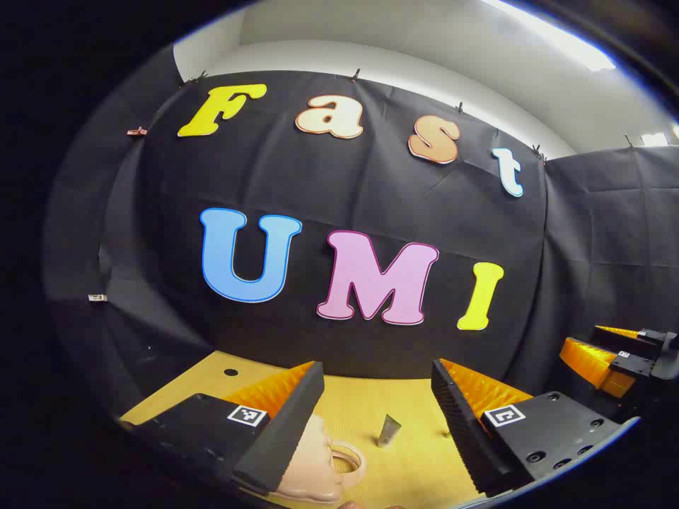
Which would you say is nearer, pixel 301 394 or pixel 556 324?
pixel 301 394

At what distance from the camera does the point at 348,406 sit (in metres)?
0.568

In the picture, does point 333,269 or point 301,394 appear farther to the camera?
point 333,269

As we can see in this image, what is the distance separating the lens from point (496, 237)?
0.753m

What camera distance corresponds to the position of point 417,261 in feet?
2.407

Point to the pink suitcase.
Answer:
(308, 459)

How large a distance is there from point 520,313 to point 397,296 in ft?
2.048

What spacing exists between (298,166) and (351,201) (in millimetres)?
236

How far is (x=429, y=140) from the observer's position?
29.61 inches

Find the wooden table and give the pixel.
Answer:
[414,467]

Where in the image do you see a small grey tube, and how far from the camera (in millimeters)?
(388,430), 355 millimeters

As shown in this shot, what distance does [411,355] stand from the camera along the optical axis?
2.456 ft

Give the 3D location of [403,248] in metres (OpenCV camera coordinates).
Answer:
(0.214, -0.023, 0.738)

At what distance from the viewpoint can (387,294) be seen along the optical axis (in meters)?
0.742

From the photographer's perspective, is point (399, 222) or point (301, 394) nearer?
point (301, 394)

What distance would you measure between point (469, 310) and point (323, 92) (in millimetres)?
1189

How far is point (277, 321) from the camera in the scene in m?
0.752

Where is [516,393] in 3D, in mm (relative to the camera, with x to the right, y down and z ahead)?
(77, 74, 60)

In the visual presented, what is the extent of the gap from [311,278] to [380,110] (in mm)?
798

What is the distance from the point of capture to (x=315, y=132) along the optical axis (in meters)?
0.725
